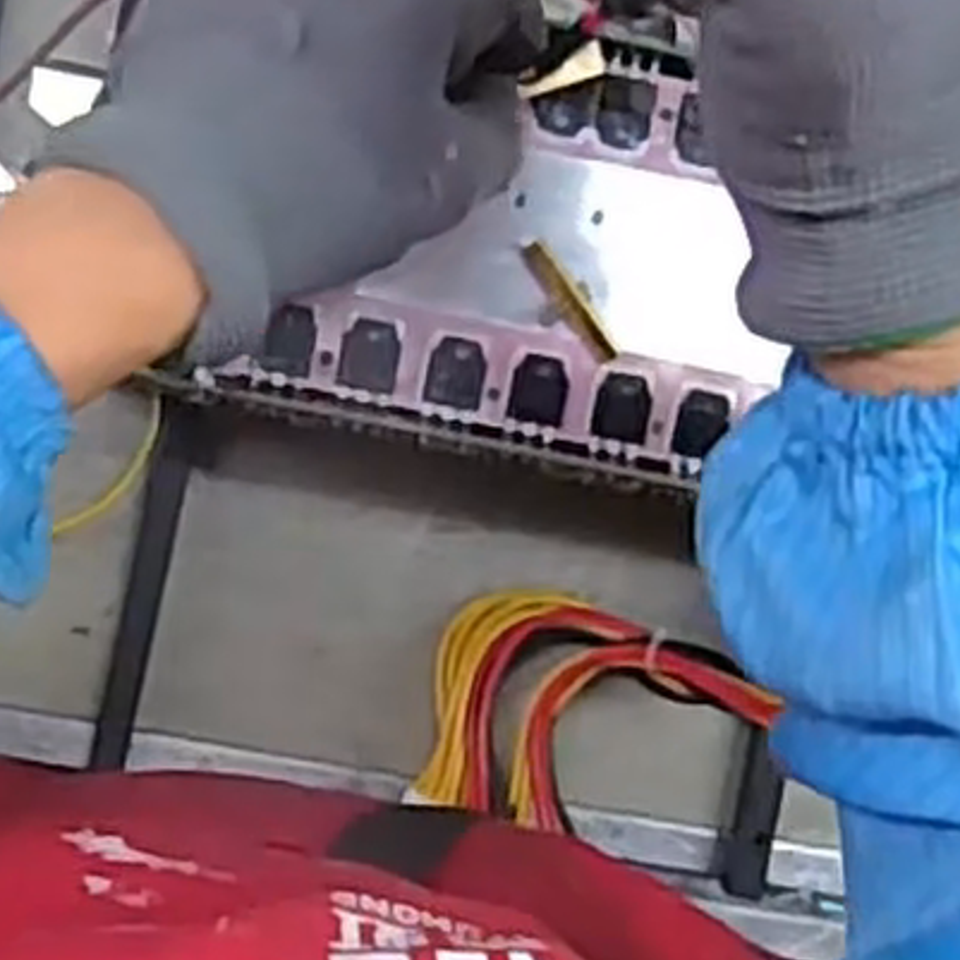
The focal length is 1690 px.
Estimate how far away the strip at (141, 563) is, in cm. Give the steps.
Edge pixels: (188, 402), (98, 770)
True size ≈ 12.4 cm
Apparent size = √((188 − 98)² + (770 − 402)²) = 379 px
Depth = focal length × true size ÷ apparent size = 1690 × 12.4 ÷ 379 = 55.3 cm
